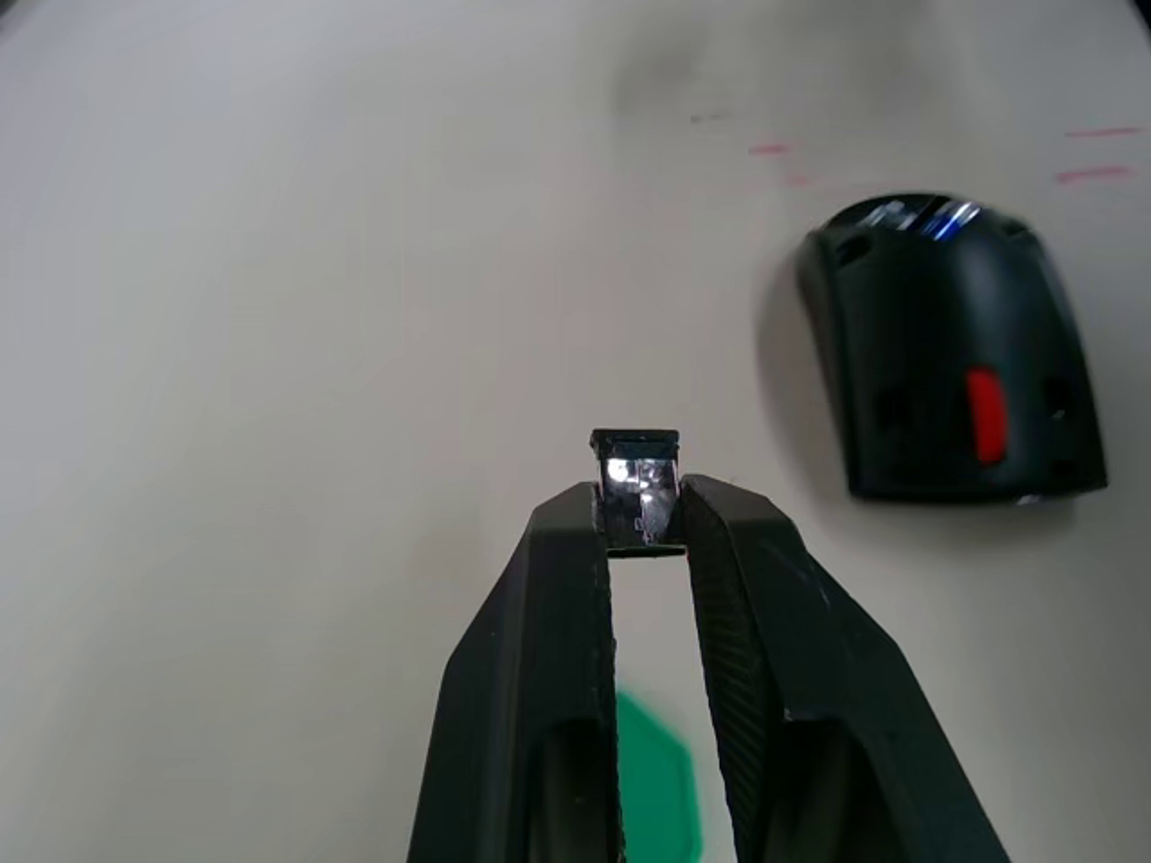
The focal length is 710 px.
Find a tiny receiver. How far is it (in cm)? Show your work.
Pixel: (639, 488)
Opposite edges: (634, 431), (638, 553)
Apparent span = √((638 − 634)² + (553 − 431)²) = 122 px
True span ≈ 1.8 cm
Depth = focal length × true span / apparent span = 710 × 1.8 / 122 = 10.5 cm
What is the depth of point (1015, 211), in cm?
21.7
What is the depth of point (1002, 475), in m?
0.160
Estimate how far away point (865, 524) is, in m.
0.173
